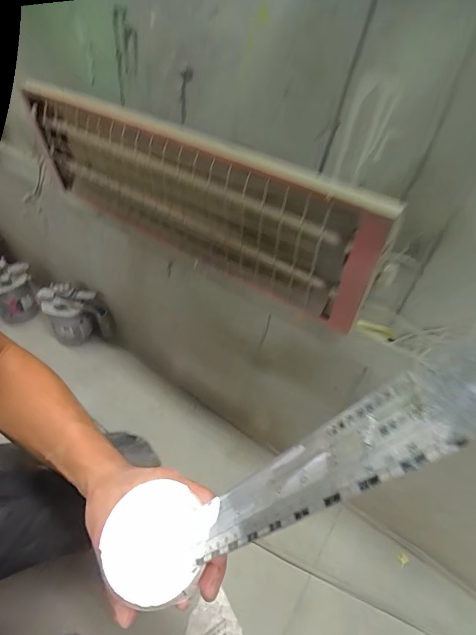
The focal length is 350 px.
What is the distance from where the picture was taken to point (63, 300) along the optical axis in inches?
36.68

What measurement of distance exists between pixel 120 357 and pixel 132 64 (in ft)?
2.311

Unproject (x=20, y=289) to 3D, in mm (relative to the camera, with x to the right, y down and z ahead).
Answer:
(-612, -80, 1003)

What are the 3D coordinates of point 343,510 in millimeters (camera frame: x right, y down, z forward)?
(231, 424, 779)

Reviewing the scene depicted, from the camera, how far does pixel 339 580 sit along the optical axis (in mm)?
714

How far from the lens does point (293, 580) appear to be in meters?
0.689

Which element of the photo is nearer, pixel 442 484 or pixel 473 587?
pixel 442 484

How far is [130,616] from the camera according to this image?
23.1cm

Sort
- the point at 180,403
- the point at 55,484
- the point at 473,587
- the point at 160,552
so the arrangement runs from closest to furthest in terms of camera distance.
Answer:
1. the point at 160,552
2. the point at 55,484
3. the point at 473,587
4. the point at 180,403

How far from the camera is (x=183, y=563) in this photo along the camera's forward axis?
22.0 cm

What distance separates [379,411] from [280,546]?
0.733 m

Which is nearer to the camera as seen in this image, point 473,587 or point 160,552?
point 160,552

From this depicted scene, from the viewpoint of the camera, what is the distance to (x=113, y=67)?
0.538 metres

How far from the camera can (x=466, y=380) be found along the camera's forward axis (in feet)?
0.363

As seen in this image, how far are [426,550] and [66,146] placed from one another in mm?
987

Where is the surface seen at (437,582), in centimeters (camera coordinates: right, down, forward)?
(39.4, 52.3, 70.0)

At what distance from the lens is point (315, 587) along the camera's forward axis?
68.4 cm

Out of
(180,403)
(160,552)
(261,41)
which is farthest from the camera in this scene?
(180,403)

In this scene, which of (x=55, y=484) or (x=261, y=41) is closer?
(x=261, y=41)

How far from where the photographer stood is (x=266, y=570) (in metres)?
0.696

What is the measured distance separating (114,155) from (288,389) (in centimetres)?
49.8

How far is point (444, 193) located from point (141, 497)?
476mm

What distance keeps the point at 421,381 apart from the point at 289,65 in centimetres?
40.1
